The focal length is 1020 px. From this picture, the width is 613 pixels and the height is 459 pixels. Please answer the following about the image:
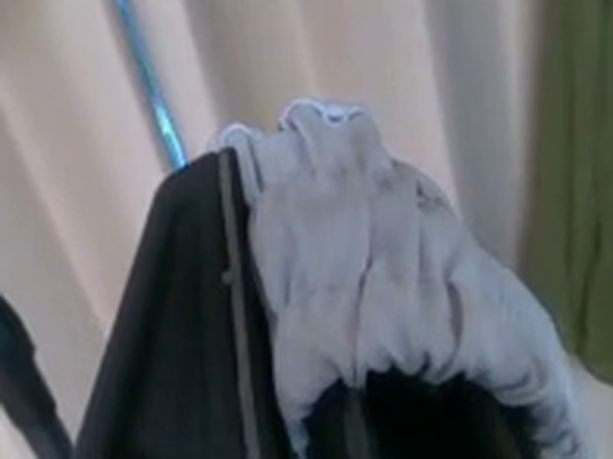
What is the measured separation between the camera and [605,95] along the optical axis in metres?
0.645

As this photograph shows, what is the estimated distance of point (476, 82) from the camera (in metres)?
0.735

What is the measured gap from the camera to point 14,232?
75.9cm

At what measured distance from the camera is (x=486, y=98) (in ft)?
2.458

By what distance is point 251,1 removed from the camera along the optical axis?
0.638 meters

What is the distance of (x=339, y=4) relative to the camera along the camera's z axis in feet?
2.137

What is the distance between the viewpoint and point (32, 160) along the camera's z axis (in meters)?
0.714
